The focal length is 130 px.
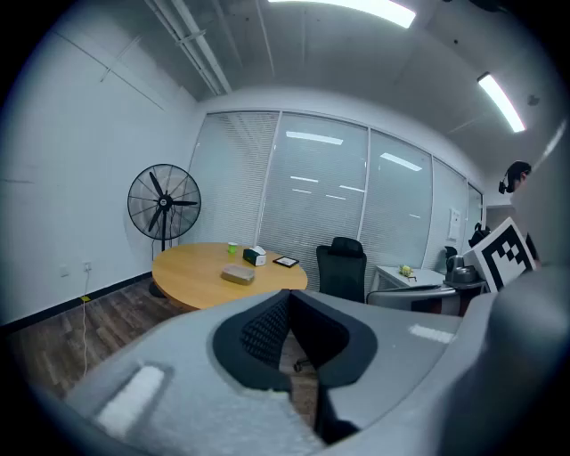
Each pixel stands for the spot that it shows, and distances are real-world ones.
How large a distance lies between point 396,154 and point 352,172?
0.73 meters

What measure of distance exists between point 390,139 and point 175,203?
2599 mm

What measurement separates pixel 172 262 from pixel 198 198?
87.9 cm

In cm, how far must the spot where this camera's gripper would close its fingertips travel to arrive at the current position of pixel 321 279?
111.6

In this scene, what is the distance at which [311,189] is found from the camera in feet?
4.52

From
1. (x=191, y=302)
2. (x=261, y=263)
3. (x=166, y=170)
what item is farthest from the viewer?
(x=166, y=170)

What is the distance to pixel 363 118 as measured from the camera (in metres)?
1.28

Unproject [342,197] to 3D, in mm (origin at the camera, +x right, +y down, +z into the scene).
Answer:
(594, -315, 1366)

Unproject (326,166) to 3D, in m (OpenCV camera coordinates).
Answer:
(0.426, -0.656, 1.355)

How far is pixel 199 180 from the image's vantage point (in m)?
1.42

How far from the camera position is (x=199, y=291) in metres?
0.46

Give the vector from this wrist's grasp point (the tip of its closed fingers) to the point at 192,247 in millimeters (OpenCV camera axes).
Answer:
(-741, 108, 809)

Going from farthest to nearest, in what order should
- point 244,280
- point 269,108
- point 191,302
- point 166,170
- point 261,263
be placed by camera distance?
point 269,108, point 166,170, point 261,263, point 244,280, point 191,302

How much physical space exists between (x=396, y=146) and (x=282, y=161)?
4.881ft

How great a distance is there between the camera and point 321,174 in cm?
136.4

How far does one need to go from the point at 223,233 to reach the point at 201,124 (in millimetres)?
1521

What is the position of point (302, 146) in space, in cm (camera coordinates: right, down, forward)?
(16.9, -88.6, 135.5)

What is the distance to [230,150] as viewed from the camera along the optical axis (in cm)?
138.9

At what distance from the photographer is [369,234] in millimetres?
1366

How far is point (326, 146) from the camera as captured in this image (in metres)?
1.34

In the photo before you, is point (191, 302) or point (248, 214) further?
point (248, 214)

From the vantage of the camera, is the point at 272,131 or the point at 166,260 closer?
the point at 166,260

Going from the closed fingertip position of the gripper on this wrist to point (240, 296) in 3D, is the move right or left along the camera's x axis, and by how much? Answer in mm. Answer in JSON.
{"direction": "left", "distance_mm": 205}

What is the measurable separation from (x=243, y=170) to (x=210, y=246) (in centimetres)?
88.0

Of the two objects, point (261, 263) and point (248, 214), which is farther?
point (248, 214)

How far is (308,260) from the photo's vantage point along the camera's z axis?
1415mm

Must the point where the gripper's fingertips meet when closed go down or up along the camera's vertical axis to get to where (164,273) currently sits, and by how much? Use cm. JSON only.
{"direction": "down", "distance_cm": 16.9}
